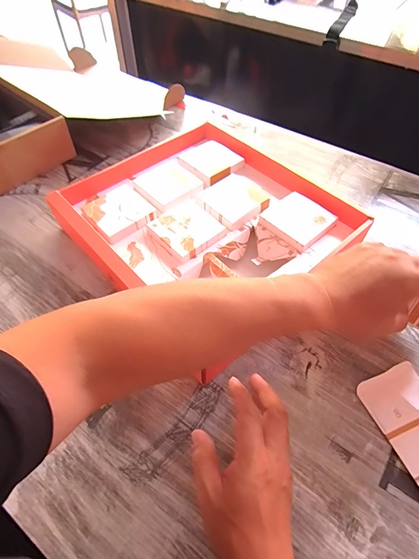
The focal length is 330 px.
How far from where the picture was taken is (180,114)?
0.798 metres

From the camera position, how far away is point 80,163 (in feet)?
2.222

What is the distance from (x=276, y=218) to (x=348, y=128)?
147.0cm

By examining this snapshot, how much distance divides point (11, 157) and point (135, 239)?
1.001 feet

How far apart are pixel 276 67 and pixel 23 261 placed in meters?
1.753

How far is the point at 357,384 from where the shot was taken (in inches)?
15.94

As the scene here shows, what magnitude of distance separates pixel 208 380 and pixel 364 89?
1.685 meters

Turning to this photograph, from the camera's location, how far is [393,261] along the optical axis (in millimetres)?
317

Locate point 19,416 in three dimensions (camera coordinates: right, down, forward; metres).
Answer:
(-0.108, 0.077, 0.188)

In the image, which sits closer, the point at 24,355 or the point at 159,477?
the point at 24,355

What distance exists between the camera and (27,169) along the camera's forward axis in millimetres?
633

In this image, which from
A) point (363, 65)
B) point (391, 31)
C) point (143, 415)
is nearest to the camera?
point (143, 415)

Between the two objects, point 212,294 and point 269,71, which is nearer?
point 212,294

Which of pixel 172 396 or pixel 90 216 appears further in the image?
pixel 90 216

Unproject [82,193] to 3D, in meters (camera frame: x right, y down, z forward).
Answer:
(-0.210, -0.142, 0.548)

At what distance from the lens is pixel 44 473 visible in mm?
351

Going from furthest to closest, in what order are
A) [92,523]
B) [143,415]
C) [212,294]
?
[143,415] → [92,523] → [212,294]

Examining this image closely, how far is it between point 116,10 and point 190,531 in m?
1.585

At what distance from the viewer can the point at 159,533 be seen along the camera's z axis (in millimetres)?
325

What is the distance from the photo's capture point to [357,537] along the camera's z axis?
12.69 inches

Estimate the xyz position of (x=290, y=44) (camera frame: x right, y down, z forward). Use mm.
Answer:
(398, -1151, 1628)

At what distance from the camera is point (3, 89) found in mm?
746

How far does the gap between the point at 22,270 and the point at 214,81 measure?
1859 mm
